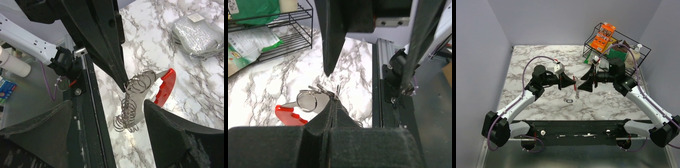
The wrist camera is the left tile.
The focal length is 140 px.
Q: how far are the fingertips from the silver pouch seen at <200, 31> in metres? 0.384
